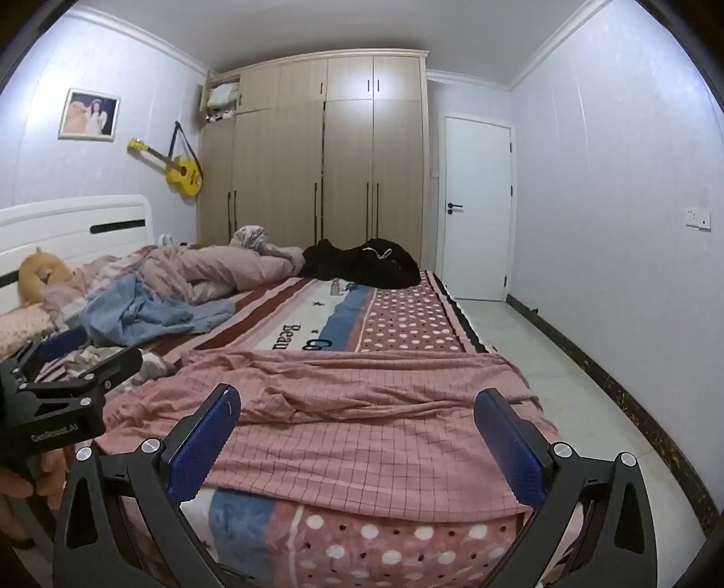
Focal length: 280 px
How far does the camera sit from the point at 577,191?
It's 1.396 meters away.

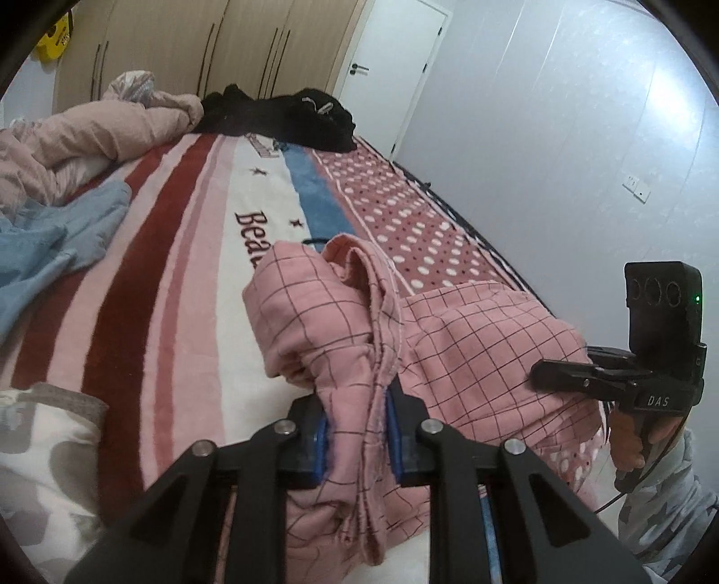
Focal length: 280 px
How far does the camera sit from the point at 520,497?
It's 0.044 meters away.

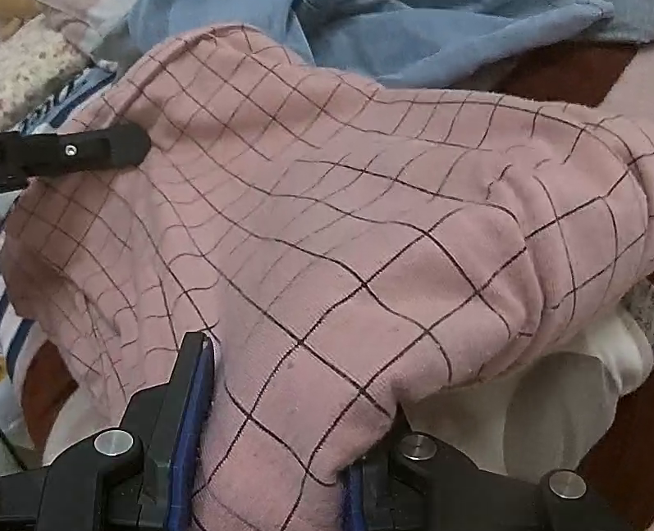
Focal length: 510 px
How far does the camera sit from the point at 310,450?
It's 0.085 meters away.

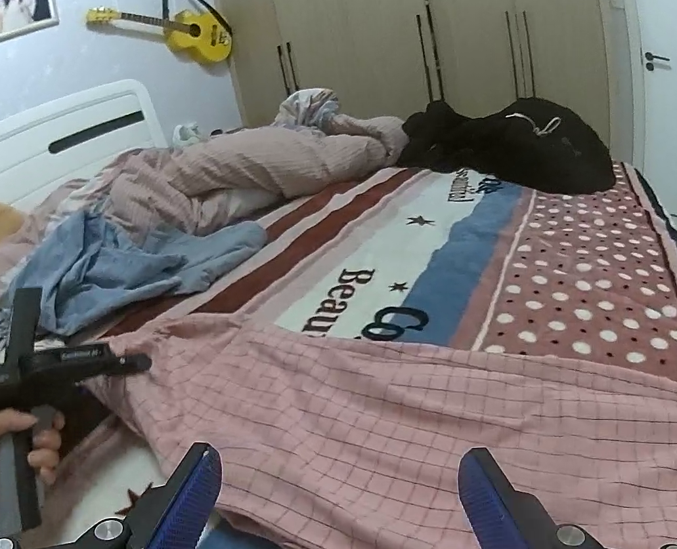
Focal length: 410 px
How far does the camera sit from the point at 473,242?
It's 0.595 meters away.

